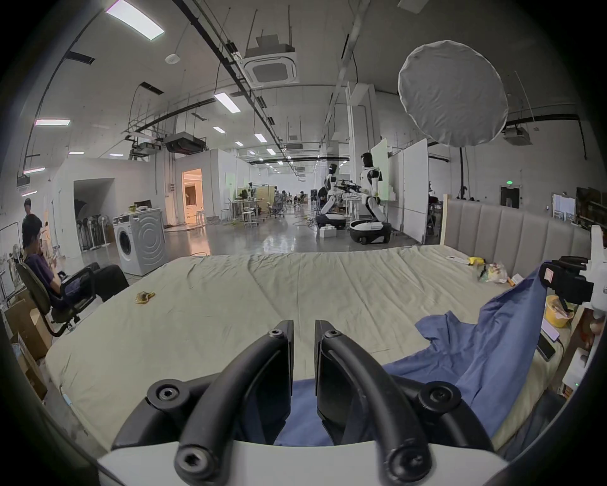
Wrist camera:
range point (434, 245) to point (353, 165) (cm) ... 529
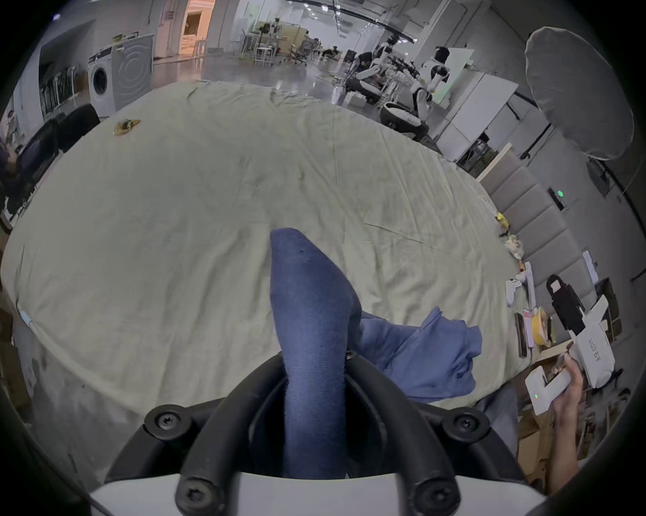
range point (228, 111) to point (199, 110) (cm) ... 9
